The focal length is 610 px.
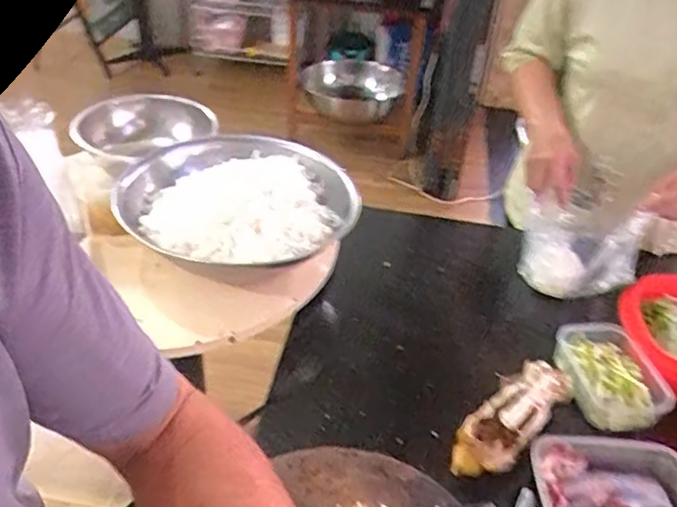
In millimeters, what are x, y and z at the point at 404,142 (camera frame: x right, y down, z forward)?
(258, -433, 2380)

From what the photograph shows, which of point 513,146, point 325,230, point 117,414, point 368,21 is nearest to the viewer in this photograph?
point 117,414

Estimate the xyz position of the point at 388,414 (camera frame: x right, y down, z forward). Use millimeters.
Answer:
(94, 306, 1149)

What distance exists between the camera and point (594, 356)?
849mm

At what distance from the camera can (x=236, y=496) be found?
0.347 m

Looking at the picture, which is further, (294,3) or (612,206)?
(294,3)

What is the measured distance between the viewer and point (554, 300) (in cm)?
101.1

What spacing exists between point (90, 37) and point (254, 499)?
8.531ft

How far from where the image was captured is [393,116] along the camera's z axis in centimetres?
241.0

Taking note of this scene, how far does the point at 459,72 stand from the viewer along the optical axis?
2.038 meters

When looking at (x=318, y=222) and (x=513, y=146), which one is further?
(x=513, y=146)

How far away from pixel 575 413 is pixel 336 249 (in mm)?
441

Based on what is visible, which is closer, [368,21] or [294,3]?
[294,3]

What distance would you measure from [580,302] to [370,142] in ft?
5.271

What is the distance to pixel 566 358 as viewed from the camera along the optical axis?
84.7 cm

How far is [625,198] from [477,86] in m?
1.138

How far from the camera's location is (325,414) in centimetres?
119.8

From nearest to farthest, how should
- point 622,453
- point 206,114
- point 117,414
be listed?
1. point 117,414
2. point 622,453
3. point 206,114

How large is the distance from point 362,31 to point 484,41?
1023 mm

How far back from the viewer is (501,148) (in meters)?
2.112

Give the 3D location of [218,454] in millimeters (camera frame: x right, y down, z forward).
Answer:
(-71, 120, 361)

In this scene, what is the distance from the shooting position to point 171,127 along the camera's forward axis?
3.721ft

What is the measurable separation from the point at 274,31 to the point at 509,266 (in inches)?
74.07
